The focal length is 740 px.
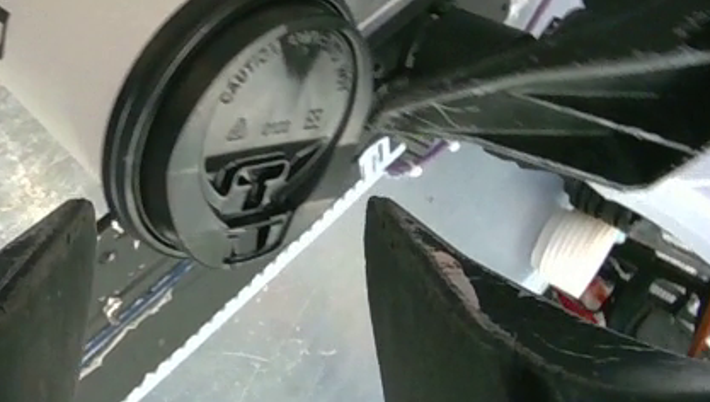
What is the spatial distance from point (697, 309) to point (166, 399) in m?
3.751

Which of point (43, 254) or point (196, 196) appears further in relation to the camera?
point (196, 196)

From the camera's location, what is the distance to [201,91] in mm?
170

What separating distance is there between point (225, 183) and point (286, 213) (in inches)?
1.31

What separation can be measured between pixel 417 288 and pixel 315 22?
104mm

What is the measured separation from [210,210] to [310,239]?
0.964 feet

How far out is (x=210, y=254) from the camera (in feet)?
0.653

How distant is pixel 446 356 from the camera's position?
94 mm

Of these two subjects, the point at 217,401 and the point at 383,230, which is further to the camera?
the point at 217,401

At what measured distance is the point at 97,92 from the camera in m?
0.176

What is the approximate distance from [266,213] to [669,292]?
13.077ft

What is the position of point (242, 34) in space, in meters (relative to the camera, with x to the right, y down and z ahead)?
(-0.027, -0.040, 0.173)

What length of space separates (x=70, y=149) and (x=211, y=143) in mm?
45

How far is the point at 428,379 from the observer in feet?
0.340

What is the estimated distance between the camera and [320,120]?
0.703 ft

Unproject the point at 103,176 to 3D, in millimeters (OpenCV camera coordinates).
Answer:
(-63, -6, 179)

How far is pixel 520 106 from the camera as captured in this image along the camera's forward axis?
0.200m

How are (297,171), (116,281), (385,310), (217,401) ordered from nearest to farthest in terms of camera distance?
(385,310), (297,171), (116,281), (217,401)

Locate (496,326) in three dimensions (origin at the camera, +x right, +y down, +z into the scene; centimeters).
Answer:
(1.5, 1.4, 8.9)

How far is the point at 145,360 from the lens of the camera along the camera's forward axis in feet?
1.321

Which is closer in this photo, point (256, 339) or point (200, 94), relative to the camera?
point (200, 94)

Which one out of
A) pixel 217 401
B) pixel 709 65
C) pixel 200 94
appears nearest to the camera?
pixel 200 94

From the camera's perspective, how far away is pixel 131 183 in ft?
0.582
